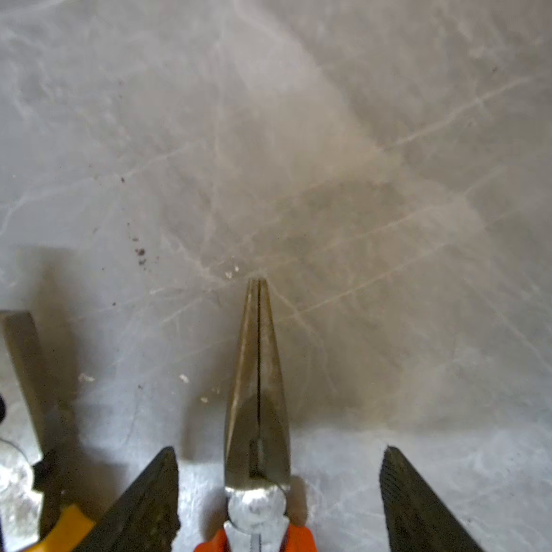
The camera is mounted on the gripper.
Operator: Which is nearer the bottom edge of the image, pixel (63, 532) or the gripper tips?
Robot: pixel (63, 532)
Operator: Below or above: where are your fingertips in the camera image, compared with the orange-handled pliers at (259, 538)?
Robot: above
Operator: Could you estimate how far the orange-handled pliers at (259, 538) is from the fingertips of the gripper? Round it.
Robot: 2cm
